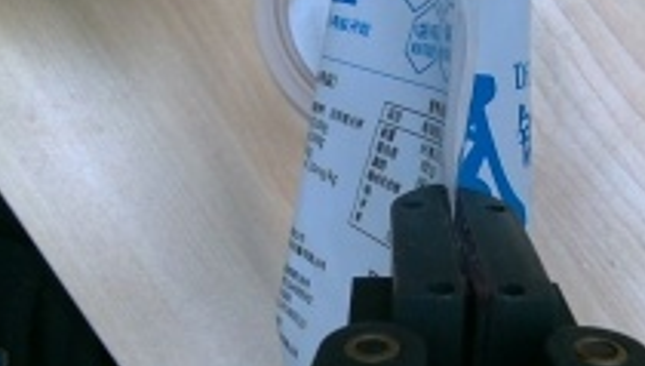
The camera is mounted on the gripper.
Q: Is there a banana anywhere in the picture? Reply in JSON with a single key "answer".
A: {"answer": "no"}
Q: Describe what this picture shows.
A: A black two-fingered gripper is at a white package with blue and black printing, which lies on a light wood-grain surface.
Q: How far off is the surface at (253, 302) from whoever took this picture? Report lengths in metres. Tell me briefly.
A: The depth of the surface at (253, 302) is 0.280 m.
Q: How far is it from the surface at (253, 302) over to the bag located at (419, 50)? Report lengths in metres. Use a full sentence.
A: The estimated distance from the bag located at (419, 50) to the surface at (253, 302) is 0.166 m.
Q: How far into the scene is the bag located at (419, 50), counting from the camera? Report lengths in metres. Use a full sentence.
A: The picture puts the bag located at (419, 50) at a depth of 0.143 m.
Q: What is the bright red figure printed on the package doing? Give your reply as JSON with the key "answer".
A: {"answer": "The figure printed on the package is blue, not red, and it seems to be bending or leaning, though the gripper hides part of it."}
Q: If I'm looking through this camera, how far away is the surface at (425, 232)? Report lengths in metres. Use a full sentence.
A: The picture puts the surface at (425, 232) at a depth of 0.097 m.
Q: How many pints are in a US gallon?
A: 8 pints
